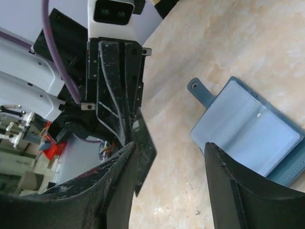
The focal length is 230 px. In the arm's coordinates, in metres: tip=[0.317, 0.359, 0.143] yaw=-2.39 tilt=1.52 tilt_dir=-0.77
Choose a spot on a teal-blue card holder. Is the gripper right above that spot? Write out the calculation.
Teal-blue card holder: at (254, 132)
Going straight down, the gripper lands at: (269, 188)
Error right in the image: about 0.004 m
Error up in the image: about 0.056 m
Image right, in the arm's axes = (cos(yaw), sin(yaw)) = (cos(-2.39), sin(-2.39)) = (-0.731, -0.683)
Image up, in the arm's axes = (-sin(yaw), cos(yaw)) = (0.683, -0.731)
Move = error right * image right + error up * image up = 0.004 * (-0.731, -0.683) + 0.056 * (0.683, -0.731) = (0.035, -0.044) m
Target = tip + move = (0.317, 0.359) + (0.035, -0.044) = (0.352, 0.315) m
Length of the move = sqrt(0.035^2 + (-0.044)^2) = 0.056 m
Lined up (within 0.02 m)? 0.056 >= 0.02, so no
